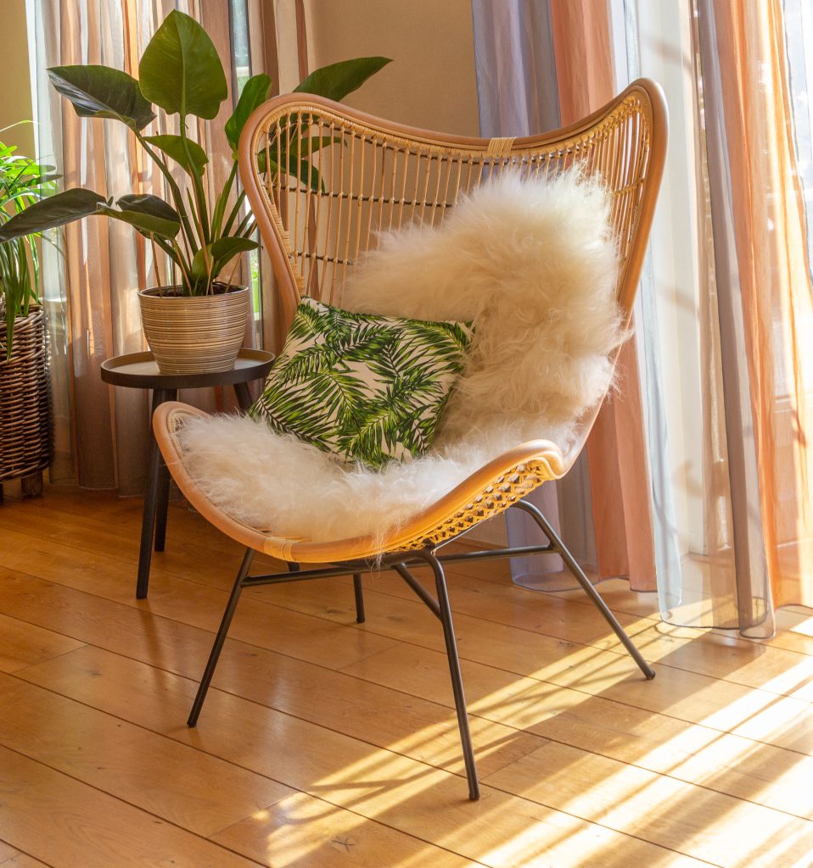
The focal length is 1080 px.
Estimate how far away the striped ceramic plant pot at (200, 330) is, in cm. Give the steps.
Edges: (140, 319), (248, 319)
Actual size ≈ 23.6 cm
Size in the image = 248 − 140 = 108 px
Distance from the camera = focal length × actual size / size in the image = 1080 × 23.6 / 108 = 236.0 cm
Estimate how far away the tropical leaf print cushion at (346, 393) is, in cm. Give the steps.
Edges: (283, 346), (445, 411)
Actual size ≈ 30.1 cm
Size in the image = √((445 − 283)² + (411 − 346)²) = 175 px
Distance from the camera = focal length × actual size / size in the image = 1080 × 30.1 / 175 = 185.8 cm
